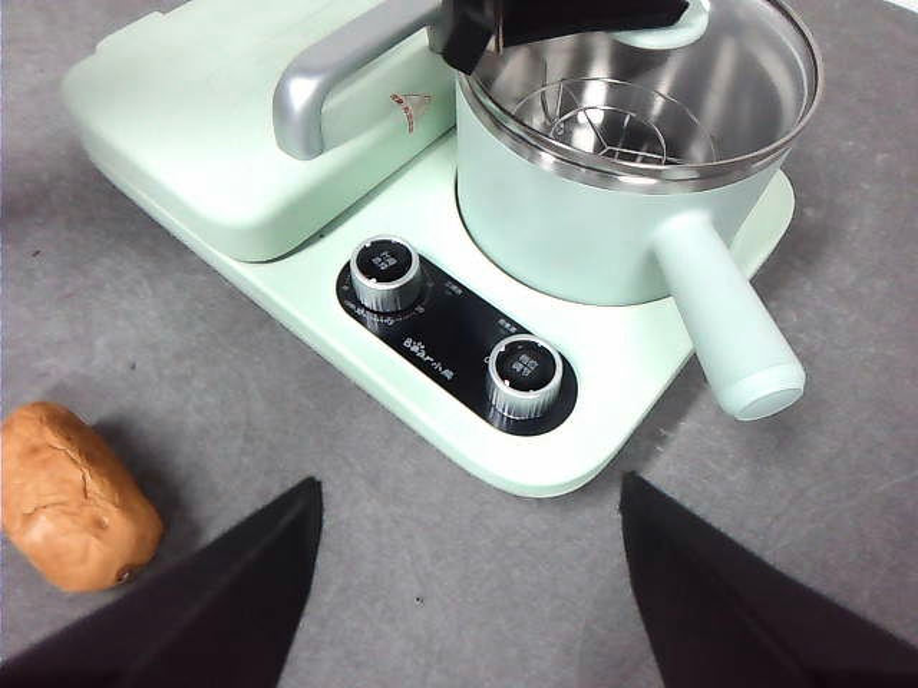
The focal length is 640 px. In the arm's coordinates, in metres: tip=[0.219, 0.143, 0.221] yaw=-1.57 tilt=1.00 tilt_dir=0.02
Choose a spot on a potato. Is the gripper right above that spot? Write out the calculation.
Potato: pixel (72, 495)
Going straight down, the gripper lands at: (474, 677)
Offset right in the image ~ -0.171 m
Offset up in the image ~ 0.059 m
Image right, in the arm's axes = (cos(yaw), sin(yaw)) = (cos(-1.57), sin(-1.57)) = (0.001, -1.000)
Image up, in the arm's axes = (-sin(yaw), cos(yaw)) = (1.000, 0.001)
Move = offset right * image right + offset up * image up = -0.171 * (0.001, -1.000) + 0.059 * (1.000, 0.001) = (0.059, 0.171) m
New position = tip + move = (0.219, 0.143) + (0.059, 0.171) = (0.278, 0.314) m
Length of the move = sqrt(0.059**2 + 0.171**2) = 0.181 m
Lined up (within 0.02 m)? 0.181 >= 0.02, so no
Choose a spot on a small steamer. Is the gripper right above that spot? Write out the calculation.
Small steamer: pixel (603, 201)
Going straight down, the gripper lands at: (474, 677)
Offset right in the image ~ 0.051 m
Offset up in the image ~ 0.154 m
Image right, in the arm's axes = (cos(yaw), sin(yaw)) = (cos(-1.57), sin(-1.57)) = (0.001, -1.000)
Image up, in the arm's axes = (-sin(yaw), cos(yaw)) = (1.000, 0.001)
Move = offset right * image right + offset up * image up = 0.051 * (0.001, -1.000) + 0.154 * (1.000, 0.001) = (0.154, -0.051) m
New position = tip + move = (0.219, 0.143) + (0.154, -0.051) = (0.373, 0.092) m
Length of the move = sqrt(0.154**2 + (-0.051)**2) = 0.162 m
Lined up (within 0.02 m)? 0.162 >= 0.02, so no
